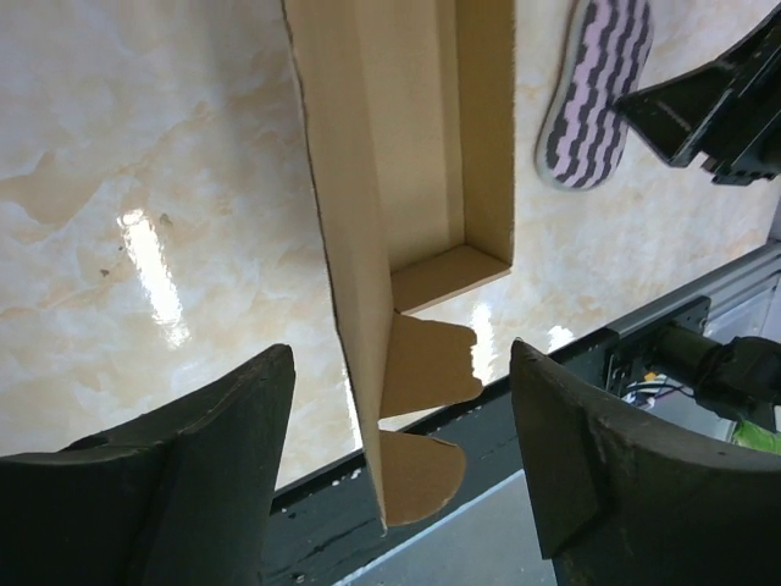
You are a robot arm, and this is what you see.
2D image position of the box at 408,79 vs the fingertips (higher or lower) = higher
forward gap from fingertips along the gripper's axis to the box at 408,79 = 20.6 cm
